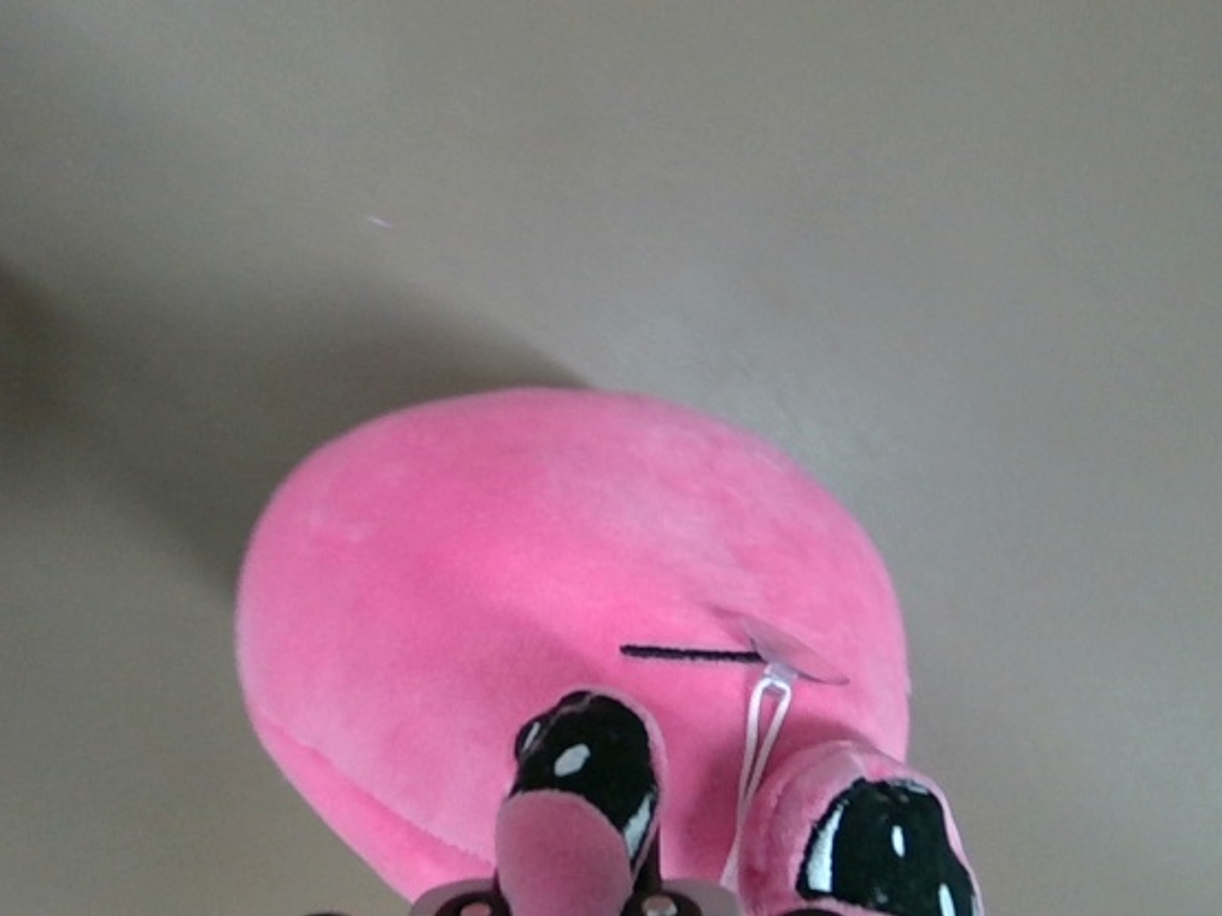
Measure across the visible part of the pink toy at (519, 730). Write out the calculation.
Physical size ~ 24.2 cm
Opposite edges: (282, 766), (904, 673)
Apparent size = sqrt((904 - 282)**2 + (766 - 673)**2) = 629 px
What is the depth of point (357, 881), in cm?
39.8
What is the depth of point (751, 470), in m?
0.33
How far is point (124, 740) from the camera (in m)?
0.36
